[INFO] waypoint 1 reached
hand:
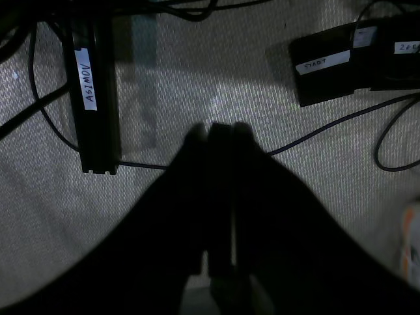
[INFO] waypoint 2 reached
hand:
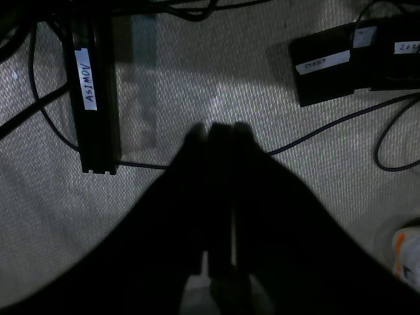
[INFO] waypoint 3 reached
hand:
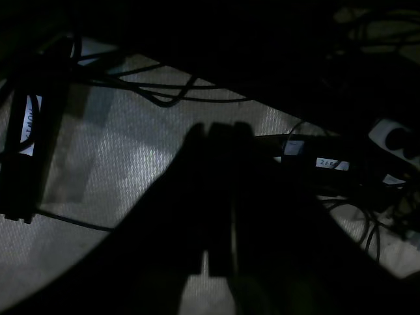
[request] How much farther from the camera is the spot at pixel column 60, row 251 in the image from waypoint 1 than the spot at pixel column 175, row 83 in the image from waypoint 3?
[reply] 5.8 inches.
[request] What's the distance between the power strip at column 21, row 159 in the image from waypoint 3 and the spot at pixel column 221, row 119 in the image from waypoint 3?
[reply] 11.4 inches.
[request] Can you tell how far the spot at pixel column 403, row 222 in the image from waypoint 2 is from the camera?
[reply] 30.0 inches.
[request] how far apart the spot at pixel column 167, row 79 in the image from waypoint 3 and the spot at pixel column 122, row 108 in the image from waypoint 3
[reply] 3.2 inches.
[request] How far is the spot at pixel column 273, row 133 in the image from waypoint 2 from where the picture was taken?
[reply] 25.0 inches.
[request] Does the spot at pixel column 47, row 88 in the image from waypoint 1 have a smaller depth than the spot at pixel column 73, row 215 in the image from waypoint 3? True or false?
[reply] True.
